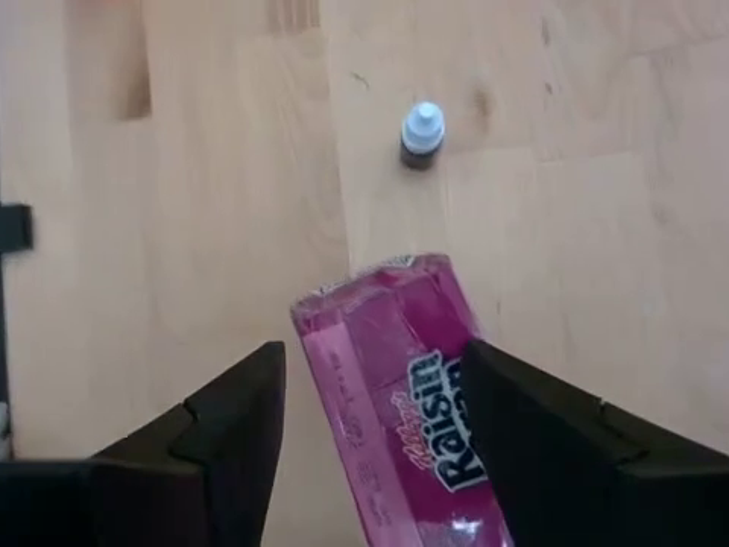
1. Measure the straight-line distance from the pink Raisin Bran box located at (410, 398) to the point at (28, 55).
A. 19.4in B. 11.1in
B
2. Check which of the pink Raisin Bran box located at (410, 398) and the small white-capped bottle located at (421, 135) is farther from the camera.
A. the small white-capped bottle B. the pink Raisin Bran box
A
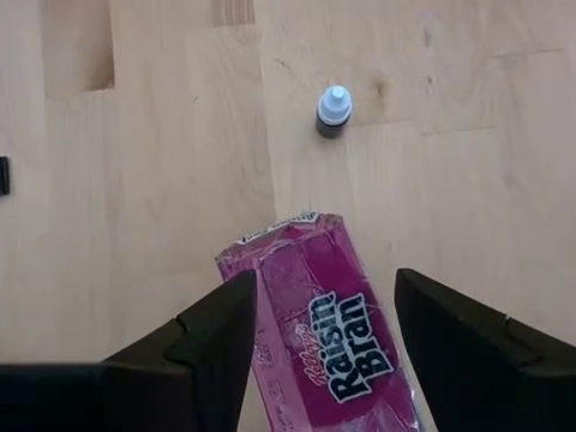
3. Measure the straight-line distance from the pink Raisin Bran box located at (315, 336) to the white-capped bottle located at (333, 108).
A. 2.5in B. 5.2in
B
4. Check which of the pink Raisin Bran box located at (315, 336) and the point at (257, 408) is farther from the camera.
A. the pink Raisin Bran box located at (315, 336) B. the point at (257, 408)
B
